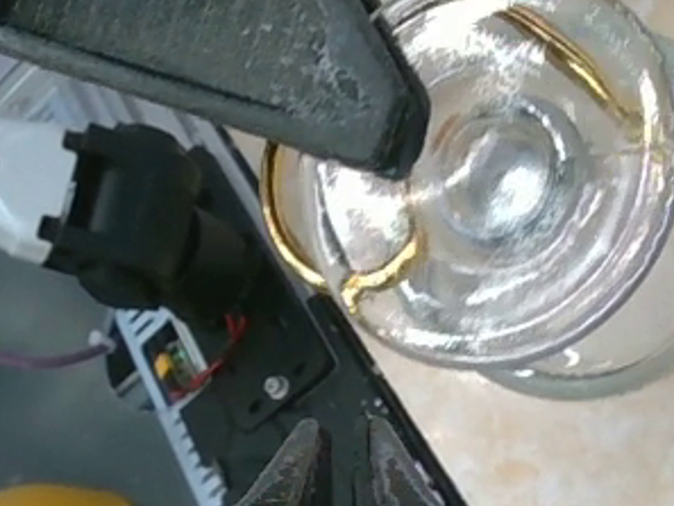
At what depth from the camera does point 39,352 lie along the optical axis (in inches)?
27.04

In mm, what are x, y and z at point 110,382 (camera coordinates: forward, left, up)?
(645, 148, -85)

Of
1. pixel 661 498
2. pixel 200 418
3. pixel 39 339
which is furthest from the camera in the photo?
pixel 39 339

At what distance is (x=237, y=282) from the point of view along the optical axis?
58.2cm

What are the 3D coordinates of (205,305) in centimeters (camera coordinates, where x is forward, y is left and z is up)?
(57.4, 7.6, -3.1)

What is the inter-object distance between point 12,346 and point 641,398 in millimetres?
446

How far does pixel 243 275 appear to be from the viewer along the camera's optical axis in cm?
58.6

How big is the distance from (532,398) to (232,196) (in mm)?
234

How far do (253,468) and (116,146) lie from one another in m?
0.198

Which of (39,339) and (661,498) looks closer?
(661,498)

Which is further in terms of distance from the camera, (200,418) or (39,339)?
(39,339)

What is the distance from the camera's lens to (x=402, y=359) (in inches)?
21.33

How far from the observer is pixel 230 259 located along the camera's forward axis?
1.881ft

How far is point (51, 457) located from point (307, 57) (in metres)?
0.566

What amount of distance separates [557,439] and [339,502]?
39.6 centimetres

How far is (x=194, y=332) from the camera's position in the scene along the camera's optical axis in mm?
613

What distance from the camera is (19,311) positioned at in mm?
712

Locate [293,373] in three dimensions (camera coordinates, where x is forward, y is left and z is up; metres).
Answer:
(0.566, 0.024, -0.070)

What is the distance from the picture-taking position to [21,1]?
15.2cm

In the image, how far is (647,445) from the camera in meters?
0.457

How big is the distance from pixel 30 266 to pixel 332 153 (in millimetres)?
625

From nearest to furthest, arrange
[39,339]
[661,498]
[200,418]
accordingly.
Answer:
[661,498] < [200,418] < [39,339]
